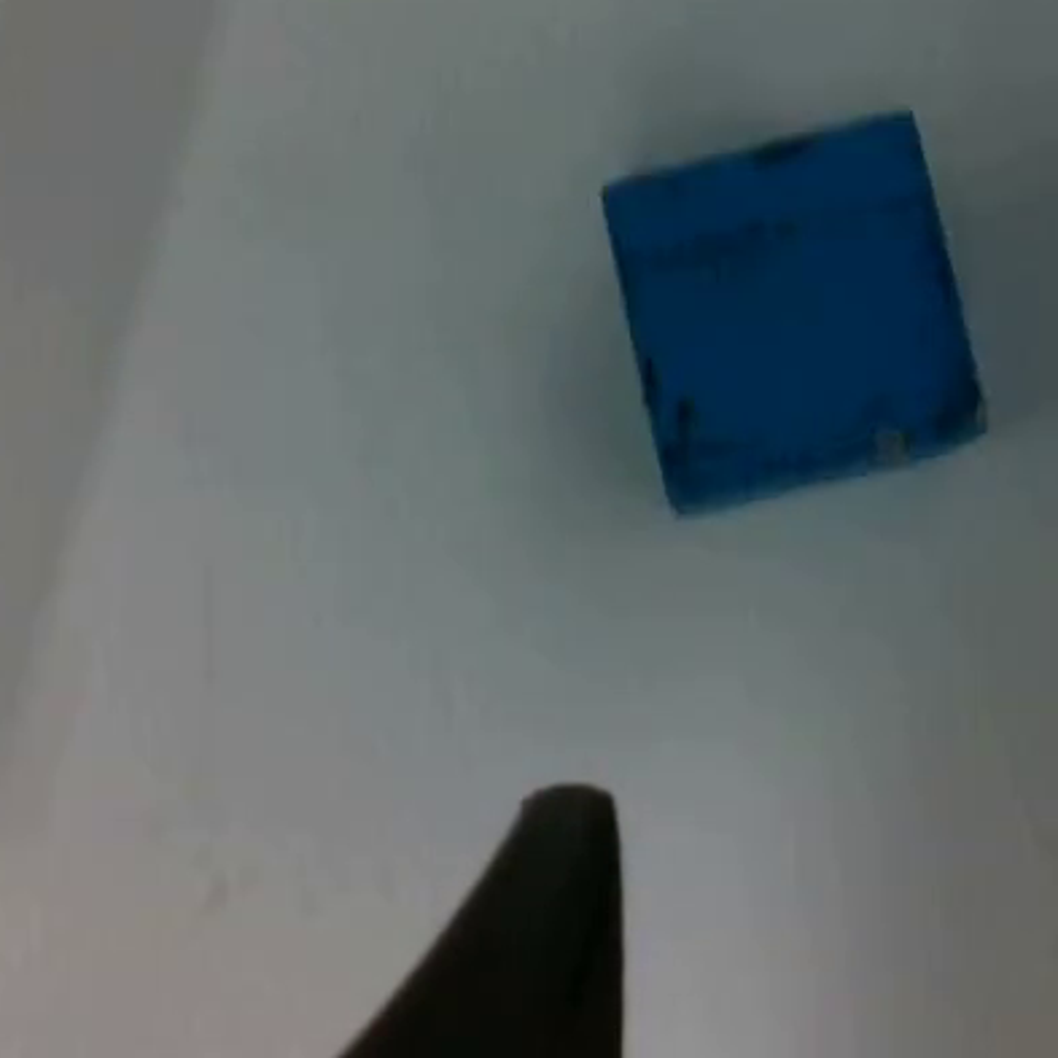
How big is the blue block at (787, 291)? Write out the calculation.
Actual size: about 5.3 cm
Edges: (753, 148), (833, 478)
Size in pixels = sqrt((833 - 753)^2 + (478 - 148)^2) = 340 px
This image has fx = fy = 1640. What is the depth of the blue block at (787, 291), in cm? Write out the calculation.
Depth = focal length * actual size / size in pixels = 1640 * 5.3 / 340 = 25.6 cm
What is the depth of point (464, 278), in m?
0.305
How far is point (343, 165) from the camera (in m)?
0.308
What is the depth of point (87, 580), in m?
0.298
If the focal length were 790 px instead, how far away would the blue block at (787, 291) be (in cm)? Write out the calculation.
Depth = focal length * actual size / size in pixels = 790 * 5.3 / 340 = 12.3 cm
